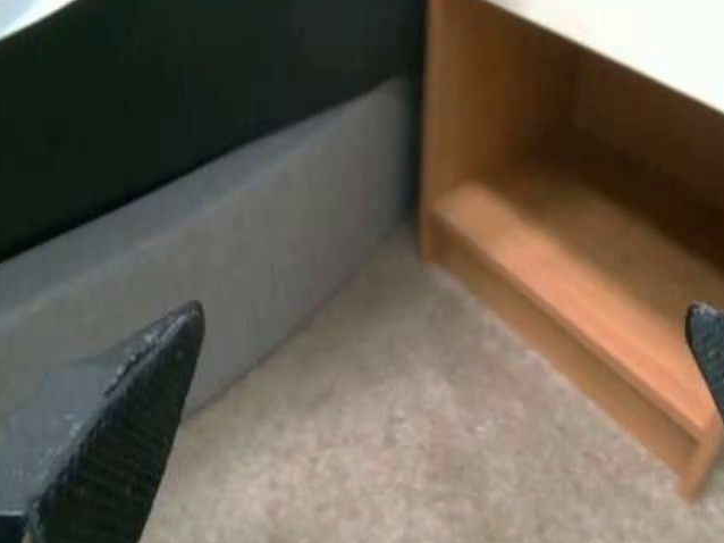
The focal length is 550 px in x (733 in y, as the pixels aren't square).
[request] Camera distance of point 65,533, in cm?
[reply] about 7.6 centimetres
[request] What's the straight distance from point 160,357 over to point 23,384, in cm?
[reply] about 39.6 centimetres
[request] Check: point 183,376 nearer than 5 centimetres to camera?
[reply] no
